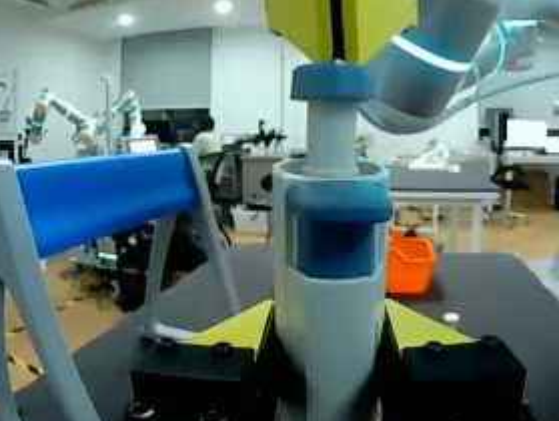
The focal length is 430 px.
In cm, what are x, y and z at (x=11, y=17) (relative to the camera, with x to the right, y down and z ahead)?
(-332.9, -213.7, 399.7)

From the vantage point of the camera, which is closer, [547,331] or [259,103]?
[547,331]

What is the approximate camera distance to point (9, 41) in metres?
4.041

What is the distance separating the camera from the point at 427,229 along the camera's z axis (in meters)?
3.936

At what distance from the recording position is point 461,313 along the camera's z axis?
63.4cm

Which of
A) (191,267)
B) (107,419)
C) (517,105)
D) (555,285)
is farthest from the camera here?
(517,105)

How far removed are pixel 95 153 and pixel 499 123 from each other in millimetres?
4535

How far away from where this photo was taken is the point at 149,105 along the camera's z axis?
5.763m

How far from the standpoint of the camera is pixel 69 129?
5.124m

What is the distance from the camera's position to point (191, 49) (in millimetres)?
5464

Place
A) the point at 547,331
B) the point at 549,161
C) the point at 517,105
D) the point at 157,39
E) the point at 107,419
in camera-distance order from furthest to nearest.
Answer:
1. the point at 157,39
2. the point at 517,105
3. the point at 549,161
4. the point at 547,331
5. the point at 107,419

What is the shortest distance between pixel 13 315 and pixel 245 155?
2.892 m

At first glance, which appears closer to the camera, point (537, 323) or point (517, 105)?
point (537, 323)

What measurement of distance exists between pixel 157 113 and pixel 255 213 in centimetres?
251.2

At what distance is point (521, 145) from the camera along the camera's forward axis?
470.4 centimetres

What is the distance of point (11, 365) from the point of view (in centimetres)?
161.9

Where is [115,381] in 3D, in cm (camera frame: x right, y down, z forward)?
(-20.0, 21.1, 46.0)

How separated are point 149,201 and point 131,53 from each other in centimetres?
613.8

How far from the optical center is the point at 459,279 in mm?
779

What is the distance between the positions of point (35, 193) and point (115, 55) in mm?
6599

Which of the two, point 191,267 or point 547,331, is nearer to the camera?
point 547,331

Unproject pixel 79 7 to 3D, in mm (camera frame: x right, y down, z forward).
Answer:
(-2397, -2230, 4129)

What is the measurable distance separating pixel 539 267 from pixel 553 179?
3.007 metres
